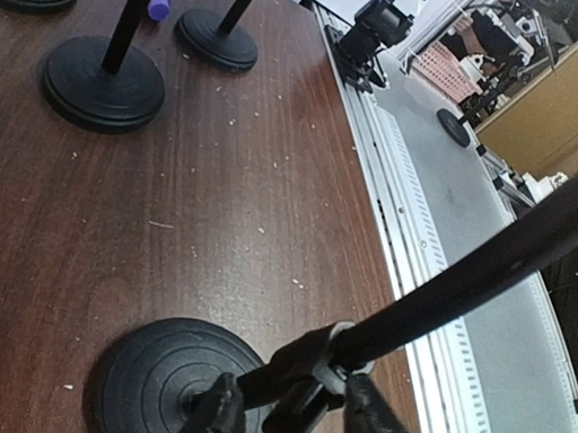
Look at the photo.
[request] If a left-to-right scan line sweeps across the photo, does it pass the gripper after or before the purple microphone @ x=159, y=7?
A. before B. after
[reply] B.
[request] Which side of the frame should the arm head for if it wants to touch the purple microphone @ x=159, y=7: right or left?
A. right B. left
[reply] B.
